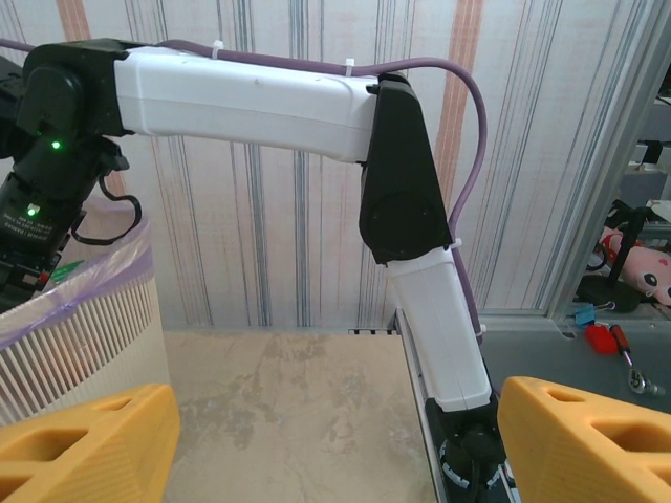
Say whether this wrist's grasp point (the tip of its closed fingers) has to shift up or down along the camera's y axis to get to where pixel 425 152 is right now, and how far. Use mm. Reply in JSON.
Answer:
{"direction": "up", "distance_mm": 99}

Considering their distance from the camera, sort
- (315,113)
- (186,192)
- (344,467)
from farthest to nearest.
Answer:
(186,192) > (344,467) > (315,113)

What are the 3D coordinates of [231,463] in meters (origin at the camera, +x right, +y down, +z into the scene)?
(-0.125, 0.268, 0.506)

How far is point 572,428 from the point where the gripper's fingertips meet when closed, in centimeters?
4.8

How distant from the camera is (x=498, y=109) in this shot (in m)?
0.599

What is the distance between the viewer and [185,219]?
68.5cm

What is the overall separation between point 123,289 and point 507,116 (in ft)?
1.841

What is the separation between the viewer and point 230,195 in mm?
664

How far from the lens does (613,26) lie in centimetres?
54.7

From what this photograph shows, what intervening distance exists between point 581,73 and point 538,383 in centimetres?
64.4

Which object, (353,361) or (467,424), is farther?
(353,361)

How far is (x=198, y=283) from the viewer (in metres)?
0.748

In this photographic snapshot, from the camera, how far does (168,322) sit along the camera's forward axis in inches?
31.21

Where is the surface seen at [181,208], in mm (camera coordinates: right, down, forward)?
(-247, -67, 674)

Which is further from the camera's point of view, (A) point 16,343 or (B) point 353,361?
(B) point 353,361

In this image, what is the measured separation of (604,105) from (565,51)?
0.346 feet

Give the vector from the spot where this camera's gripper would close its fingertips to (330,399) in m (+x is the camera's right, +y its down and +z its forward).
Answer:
(-0.001, 0.186, 0.501)

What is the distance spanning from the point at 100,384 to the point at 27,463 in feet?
1.247

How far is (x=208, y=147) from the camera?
624 millimetres

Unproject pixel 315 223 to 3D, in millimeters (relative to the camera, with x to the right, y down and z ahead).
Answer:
(-27, -42, 690)

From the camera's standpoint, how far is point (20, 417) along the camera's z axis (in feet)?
1.063

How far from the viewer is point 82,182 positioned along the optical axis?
0.321 m

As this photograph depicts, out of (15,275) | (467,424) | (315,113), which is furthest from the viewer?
(467,424)

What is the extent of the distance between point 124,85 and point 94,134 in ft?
0.155

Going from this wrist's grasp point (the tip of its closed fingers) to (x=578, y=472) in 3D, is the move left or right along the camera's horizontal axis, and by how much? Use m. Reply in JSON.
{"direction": "right", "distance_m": 0.039}

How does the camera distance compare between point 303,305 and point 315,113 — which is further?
point 303,305

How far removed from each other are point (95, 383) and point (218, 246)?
356mm
